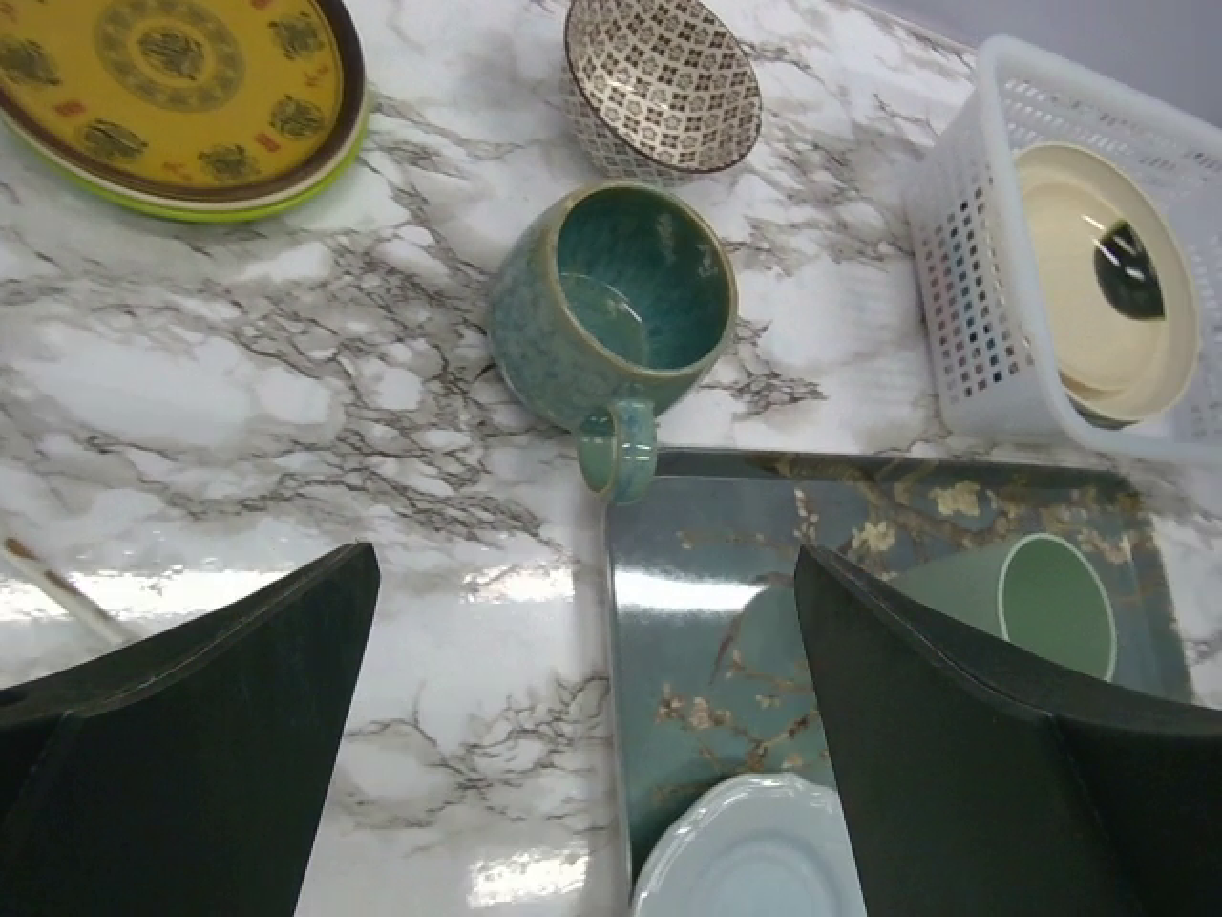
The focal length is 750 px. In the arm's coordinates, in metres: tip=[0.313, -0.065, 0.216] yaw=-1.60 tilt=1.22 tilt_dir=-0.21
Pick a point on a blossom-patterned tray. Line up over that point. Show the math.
Blossom-patterned tray: pixel (715, 698)
Spot straight below the gripper: (395, 638)
Error right in the picture ≈ 0.157 m
Error up in the picture ≈ -0.024 m
Picture right, in the arm's axes = (cos(yaw), sin(yaw)) = (cos(-1.60), sin(-1.60)) = (-0.029, -1.000)
Picture up, in the arm's axes = (-sin(yaw), cos(yaw)) = (1.000, -0.029)
Move = error right · picture right + error up · picture up = 0.157 · (-0.029, -1.000) + (-0.024) · (1.000, -0.029) = (-0.029, -0.156) m
New position = tip + move = (0.313, -0.065) + (-0.029, -0.156) = (0.284, -0.221) m
Length of the move = √((-0.029)² + (-0.156)²) = 0.159 m
Already lined up (within 0.02 m)? 0.159 ≥ 0.02, so no
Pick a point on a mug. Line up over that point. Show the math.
Mug: pixel (613, 314)
Spot straight below the gripper: (395, 638)
Error right in the picture ≈ 0.095 m
Error up in the picture ≈ 0.168 m
Picture right, in the arm's axes = (cos(yaw), sin(yaw)) = (cos(-1.60), sin(-1.60)) = (-0.029, -1.000)
Picture up, in the arm's axes = (-sin(yaw), cos(yaw)) = (1.000, -0.029)
Move = error right · picture right + error up · picture up = 0.095 · (-0.029, -1.000) + 0.168 · (1.000, -0.029) = (0.165, -0.100) m
New position = tip + move = (0.313, -0.065) + (0.165, -0.100) = (0.478, -0.165) m
Length of the move = √(0.165² + (-0.100)²) = 0.193 m
Already lined up (within 0.02 m)? 0.193 ≥ 0.02, so no
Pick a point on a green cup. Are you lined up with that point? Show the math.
Green cup: pixel (1028, 591)
Spot straight below the gripper: (395, 638)
Error right in the picture ≈ 0.294 m
Error up in the picture ≈ 0.027 m
Picture right, in the arm's axes = (cos(yaw), sin(yaw)) = (cos(-1.60), sin(-1.60)) = (-0.029, -1.000)
Picture up, in the arm's axes = (-sin(yaw), cos(yaw)) = (1.000, -0.029)
Move = error right · picture right + error up · picture up = 0.294 · (-0.029, -1.000) + 0.027 · (1.000, -0.029) = (0.018, -0.295) m
New position = tip + move = (0.313, -0.065) + (0.018, -0.295) = (0.331, -0.360) m
Length of the move = √(0.018² + (-0.295)²) = 0.296 m
Lined up (within 0.02 m)? 0.296 ≥ 0.02, so no
